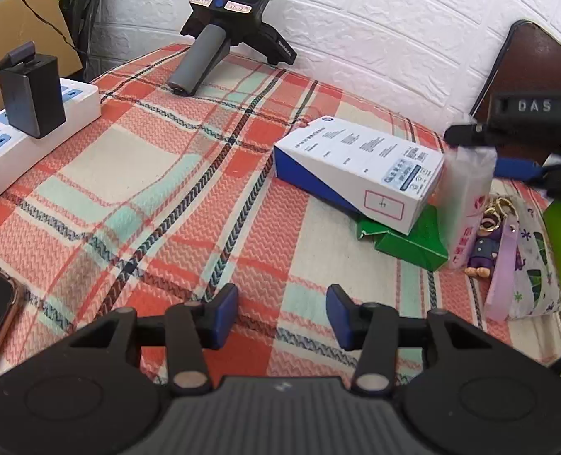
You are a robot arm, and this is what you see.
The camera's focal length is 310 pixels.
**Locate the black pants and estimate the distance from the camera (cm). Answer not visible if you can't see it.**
not visible

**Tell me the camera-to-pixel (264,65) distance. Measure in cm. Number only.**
39.9

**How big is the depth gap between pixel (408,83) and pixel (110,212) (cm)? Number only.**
22.6

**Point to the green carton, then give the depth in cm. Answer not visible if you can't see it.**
(409,242), 20.2 cm

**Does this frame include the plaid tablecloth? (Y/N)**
Y

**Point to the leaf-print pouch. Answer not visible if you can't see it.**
(534,275)

